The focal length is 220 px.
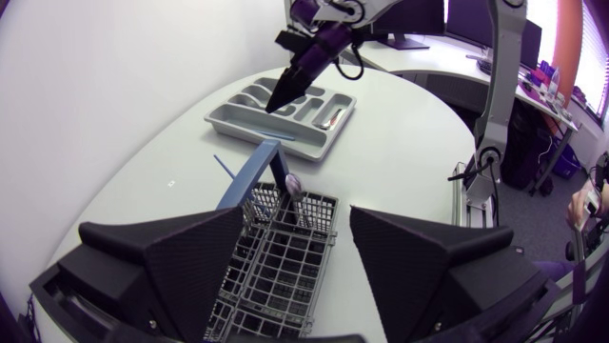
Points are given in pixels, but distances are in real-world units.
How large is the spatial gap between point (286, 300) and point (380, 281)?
15.3 cm

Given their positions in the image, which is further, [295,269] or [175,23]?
[175,23]

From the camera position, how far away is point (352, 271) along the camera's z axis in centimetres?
29.9

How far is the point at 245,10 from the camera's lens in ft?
2.737

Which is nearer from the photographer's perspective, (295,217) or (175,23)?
(295,217)

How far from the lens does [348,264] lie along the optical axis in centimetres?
30.8

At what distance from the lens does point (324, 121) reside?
582mm

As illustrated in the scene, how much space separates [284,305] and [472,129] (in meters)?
2.296

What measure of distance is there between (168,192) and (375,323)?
50.2cm

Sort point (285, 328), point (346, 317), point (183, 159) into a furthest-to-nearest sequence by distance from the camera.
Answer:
point (183, 159), point (346, 317), point (285, 328)

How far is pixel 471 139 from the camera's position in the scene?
48.0cm

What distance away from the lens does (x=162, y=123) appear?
0.678m

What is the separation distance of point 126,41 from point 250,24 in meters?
0.621

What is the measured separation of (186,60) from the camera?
2.256ft

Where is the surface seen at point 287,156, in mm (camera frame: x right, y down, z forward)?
(-18, 3, 503)

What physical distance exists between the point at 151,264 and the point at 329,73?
35.41 inches

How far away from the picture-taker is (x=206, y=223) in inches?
2.75

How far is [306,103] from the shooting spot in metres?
0.589

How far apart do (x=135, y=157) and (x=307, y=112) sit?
57.6 centimetres

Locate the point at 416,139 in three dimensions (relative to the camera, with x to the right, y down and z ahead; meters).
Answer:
(0.317, -0.041, 0.504)

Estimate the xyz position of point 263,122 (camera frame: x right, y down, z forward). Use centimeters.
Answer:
(-8.8, -9.0, 57.9)

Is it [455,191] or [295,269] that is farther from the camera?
[455,191]

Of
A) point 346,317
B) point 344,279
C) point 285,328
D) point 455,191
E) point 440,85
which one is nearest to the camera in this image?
point 285,328
